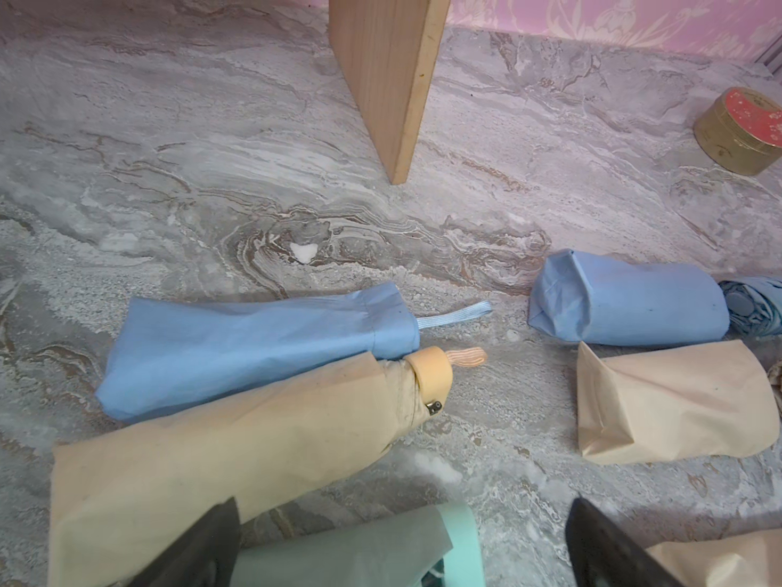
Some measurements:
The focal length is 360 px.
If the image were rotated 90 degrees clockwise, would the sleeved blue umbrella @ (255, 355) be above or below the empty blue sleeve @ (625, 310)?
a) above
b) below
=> a) above
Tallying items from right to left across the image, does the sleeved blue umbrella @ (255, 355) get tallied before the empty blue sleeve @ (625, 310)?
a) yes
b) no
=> b) no
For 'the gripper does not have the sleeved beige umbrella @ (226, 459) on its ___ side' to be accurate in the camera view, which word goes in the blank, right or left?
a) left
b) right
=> b) right
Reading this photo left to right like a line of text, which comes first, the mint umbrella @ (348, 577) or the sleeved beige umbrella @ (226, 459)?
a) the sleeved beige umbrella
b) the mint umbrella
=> a) the sleeved beige umbrella
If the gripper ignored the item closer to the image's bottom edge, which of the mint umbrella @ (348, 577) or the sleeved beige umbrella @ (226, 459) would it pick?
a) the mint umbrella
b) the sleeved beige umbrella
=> b) the sleeved beige umbrella
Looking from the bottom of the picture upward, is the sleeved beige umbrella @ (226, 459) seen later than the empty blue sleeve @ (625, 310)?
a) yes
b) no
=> b) no
